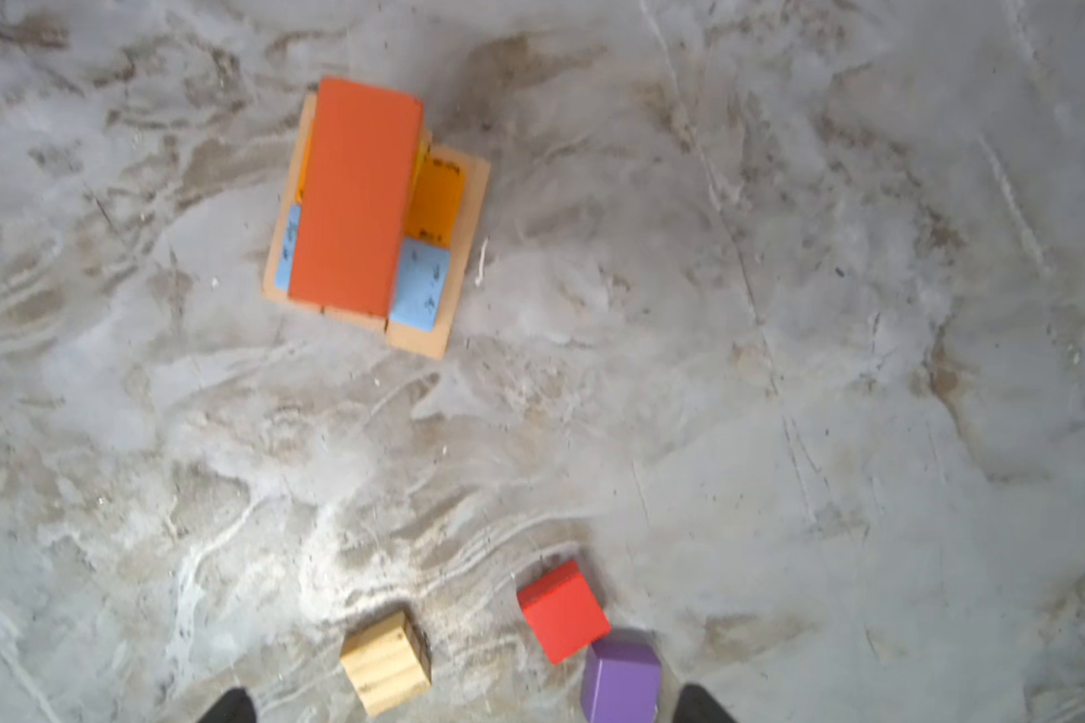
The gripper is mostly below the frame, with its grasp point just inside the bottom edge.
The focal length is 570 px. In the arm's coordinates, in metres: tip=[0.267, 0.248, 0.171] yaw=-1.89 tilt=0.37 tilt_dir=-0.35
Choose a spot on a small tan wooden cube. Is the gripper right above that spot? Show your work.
Small tan wooden cube: at (385, 657)
Going straight down, the gripper lands at: (454, 483)
Gap right in the picture: about -0.029 m
Gap up in the picture: about -0.068 m
Picture right, in the arm's axes = (cos(yaw), sin(yaw)) = (cos(-1.89), sin(-1.89)) = (-0.314, -0.949)
Picture up, in the arm's axes = (-sin(yaw), cos(yaw)) = (0.949, -0.314)
Move = gap right * picture right + gap up * picture up = -0.029 * (-0.314, -0.949) + (-0.068) * (0.949, -0.314) = (-0.055, 0.049) m
Target = tip + move = (0.267, 0.248) + (-0.055, 0.049) = (0.212, 0.297) m
Distance to move = sqrt((-0.055)^2 + 0.049^2) = 0.074 m
Lined up (within 0.02 m)? 0.074 >= 0.02, so no
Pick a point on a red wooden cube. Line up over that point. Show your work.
Red wooden cube: at (564, 615)
Going straight down, the gripper lands at: (454, 483)
Gap right in the picture: about 0.048 m
Gap up in the picture: about -0.052 m
Picture right, in the arm's axes = (cos(yaw), sin(yaw)) = (cos(-1.89), sin(-1.89)) = (-0.314, -0.949)
Picture up, in the arm's axes = (-sin(yaw), cos(yaw)) = (0.949, -0.314)
Move = gap right * picture right + gap up * picture up = 0.048 * (-0.314, -0.949) + (-0.052) * (0.949, -0.314) = (-0.064, -0.029) m
Target = tip + move = (0.267, 0.248) + (-0.064, -0.029) = (0.203, 0.219) m
Distance to move = sqrt((-0.064)^2 + (-0.029)^2) = 0.070 m
Lined up before moving (within 0.02 m)? 0.070 >= 0.02, so no
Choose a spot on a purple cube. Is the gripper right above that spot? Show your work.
Purple cube: at (620, 667)
Going straight down, the gripper lands at: (454, 483)
Gap right in the picture: about 0.073 m
Gap up in the picture: about -0.075 m
Picture right, in the arm's axes = (cos(yaw), sin(yaw)) = (cos(-1.89), sin(-1.89)) = (-0.314, -0.949)
Picture up, in the arm's axes = (-sin(yaw), cos(yaw)) = (0.949, -0.314)
Move = gap right * picture right + gap up * picture up = 0.073 * (-0.314, -0.949) + (-0.075) * (0.949, -0.314) = (-0.094, -0.046) m
Target = tip + move = (0.267, 0.248) + (-0.094, -0.046) = (0.173, 0.202) m
Distance to move = sqrt((-0.094)^2 + (-0.046)^2) = 0.105 m
Lined up (within 0.02 m)? 0.105 >= 0.02, so no
